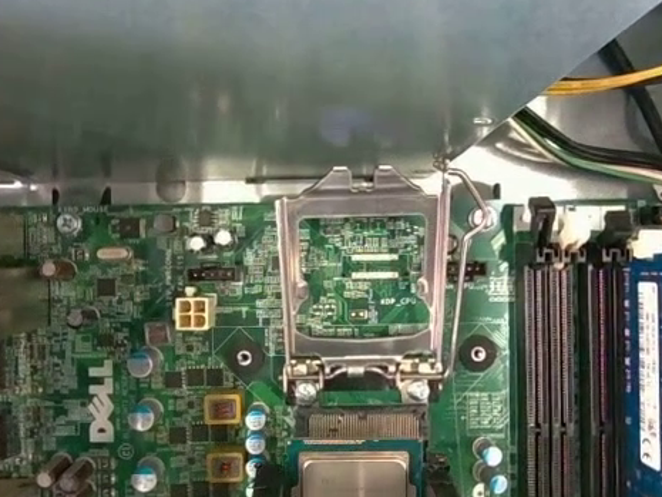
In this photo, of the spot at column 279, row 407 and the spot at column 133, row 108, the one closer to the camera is the spot at column 133, row 108.
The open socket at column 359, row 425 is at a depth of 178 mm.
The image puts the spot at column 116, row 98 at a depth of 97 mm.
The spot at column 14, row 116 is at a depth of 106 mm.
